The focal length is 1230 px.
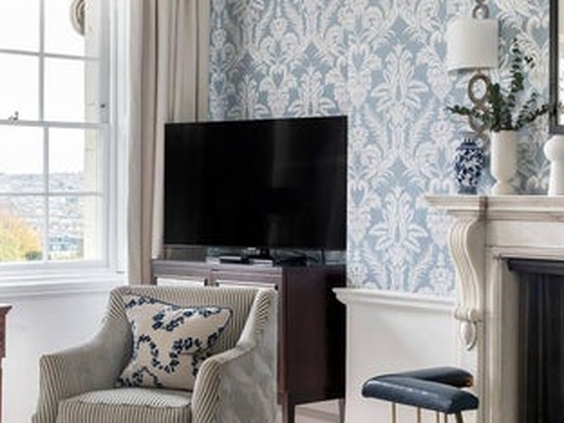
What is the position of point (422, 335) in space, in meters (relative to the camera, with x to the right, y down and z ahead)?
(0.56, 0.49, 4.85)

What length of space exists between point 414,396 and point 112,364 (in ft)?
3.68

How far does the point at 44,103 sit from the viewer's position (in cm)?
586

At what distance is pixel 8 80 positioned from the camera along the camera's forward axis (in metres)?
5.74

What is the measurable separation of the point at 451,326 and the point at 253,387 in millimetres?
919

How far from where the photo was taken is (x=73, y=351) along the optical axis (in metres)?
4.28

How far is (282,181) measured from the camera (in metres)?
5.45

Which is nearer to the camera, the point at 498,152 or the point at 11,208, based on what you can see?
the point at 498,152

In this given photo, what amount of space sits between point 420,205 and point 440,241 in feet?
0.61

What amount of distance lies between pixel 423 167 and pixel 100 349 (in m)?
1.48

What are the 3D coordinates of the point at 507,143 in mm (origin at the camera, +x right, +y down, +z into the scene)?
(812, -244, 4416)

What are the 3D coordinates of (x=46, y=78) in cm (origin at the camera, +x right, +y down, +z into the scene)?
(-111, -63, 586)

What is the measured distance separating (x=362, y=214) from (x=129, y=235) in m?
1.28

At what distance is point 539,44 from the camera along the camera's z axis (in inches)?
175

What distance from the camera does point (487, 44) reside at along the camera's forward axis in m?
4.55

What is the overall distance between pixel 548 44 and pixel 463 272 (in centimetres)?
87

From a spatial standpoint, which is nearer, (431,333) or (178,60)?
(431,333)

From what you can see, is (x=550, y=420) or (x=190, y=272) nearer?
(x=550, y=420)

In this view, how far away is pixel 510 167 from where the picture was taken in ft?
14.5

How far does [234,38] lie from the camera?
6.04 meters

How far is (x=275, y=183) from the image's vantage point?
5.48 m
